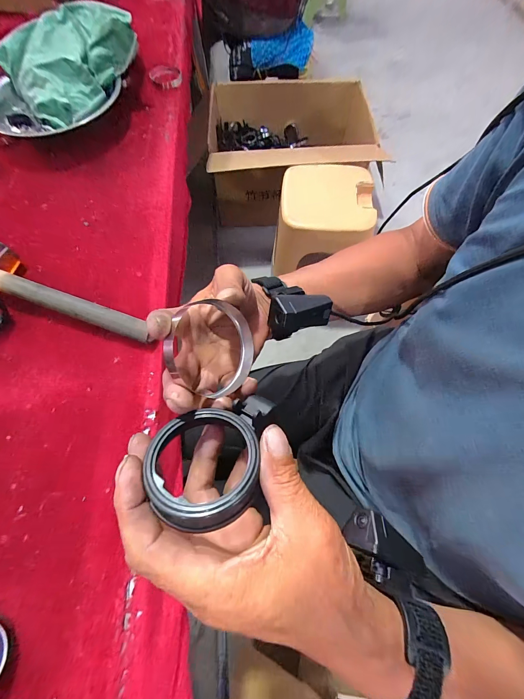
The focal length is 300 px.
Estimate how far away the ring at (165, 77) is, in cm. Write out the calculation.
Opposite edges: (149, 77), (182, 77)
True span: about 7.3 cm
Span in the image = 182 - 149 = 33 px
Distance = focal length * true span / span in the image = 300 * 7.3 / 33 = 66.4 cm
